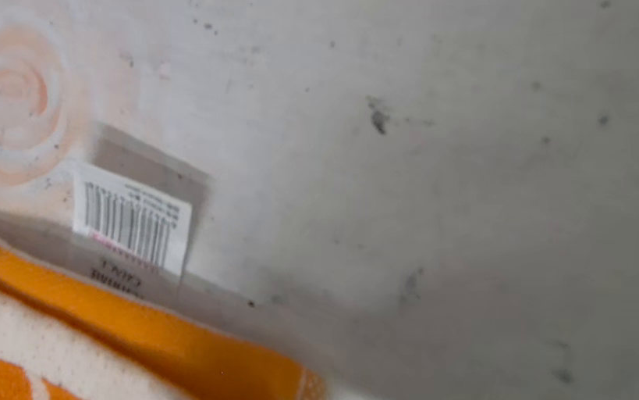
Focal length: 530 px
1. How far off is the surface at (548, 24) from whoever took this picture?
[A] 32 cm
[B] 17 cm
[C] 60 cm
[D] 9 cm
[D] 9 cm
2. What's the distance to the barcode label seen at (133, 224) from the camera position?
[A] 12 cm
[B] 38 cm
[C] 6 cm
[D] 21 cm
[A] 12 cm
3. What's the spatial distance between the surface at (548, 24) and the barcode label seen at (133, 224)?
[A] 16 cm
[B] 9 cm
[B] 9 cm
4. depth of the surface at (263, 262)
[A] 11 cm
[B] 47 cm
[C] 23 cm
[A] 11 cm
5. How far is the surface at (133, 244) from me, looking through this camera?
[A] 30 cm
[B] 12 cm
[C] 7 cm
[D] 19 cm
[B] 12 cm
